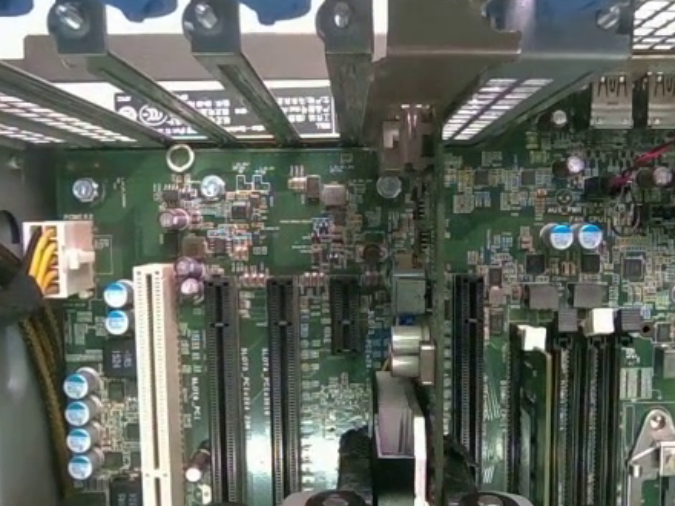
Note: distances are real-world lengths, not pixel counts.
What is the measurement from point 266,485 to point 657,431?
0.137 m

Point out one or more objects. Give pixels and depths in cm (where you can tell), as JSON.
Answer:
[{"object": "gpu", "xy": [402, 356]}, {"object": "motherboard", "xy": [269, 216], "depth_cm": 20.3}]

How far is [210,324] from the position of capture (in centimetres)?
20.3

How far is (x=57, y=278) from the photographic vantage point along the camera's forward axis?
0.598 ft

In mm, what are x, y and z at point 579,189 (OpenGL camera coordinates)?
(81, 21, -199)

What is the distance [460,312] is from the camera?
0.200 metres

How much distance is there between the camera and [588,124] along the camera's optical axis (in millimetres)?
187

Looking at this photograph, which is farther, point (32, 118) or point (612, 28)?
point (32, 118)

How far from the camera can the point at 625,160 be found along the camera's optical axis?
0.198 metres

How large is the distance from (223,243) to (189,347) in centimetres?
3.7

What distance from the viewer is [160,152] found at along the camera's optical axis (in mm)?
204

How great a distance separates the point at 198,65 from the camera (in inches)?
4.30

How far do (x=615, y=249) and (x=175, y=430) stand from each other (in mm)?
160

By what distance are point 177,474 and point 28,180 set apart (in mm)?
108

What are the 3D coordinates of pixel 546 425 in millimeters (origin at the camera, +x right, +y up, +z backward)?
(63, -52, -177)

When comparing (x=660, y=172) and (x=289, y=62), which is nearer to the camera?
(x=289, y=62)

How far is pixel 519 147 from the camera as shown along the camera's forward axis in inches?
7.85

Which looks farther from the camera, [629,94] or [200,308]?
[200,308]
